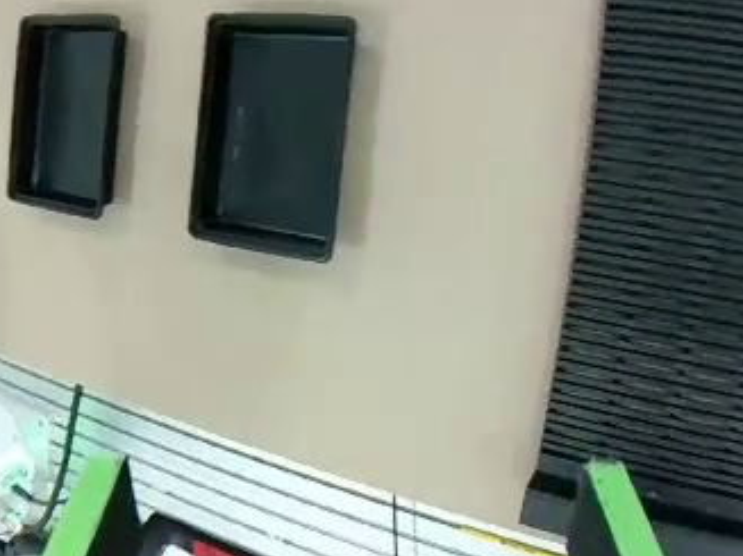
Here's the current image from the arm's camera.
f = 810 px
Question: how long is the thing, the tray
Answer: 7.5 inches.

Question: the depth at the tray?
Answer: 26.2 inches.

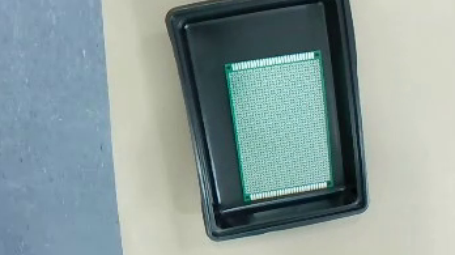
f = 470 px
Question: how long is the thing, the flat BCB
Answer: 4.7 inches.

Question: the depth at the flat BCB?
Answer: 15.2 inches.

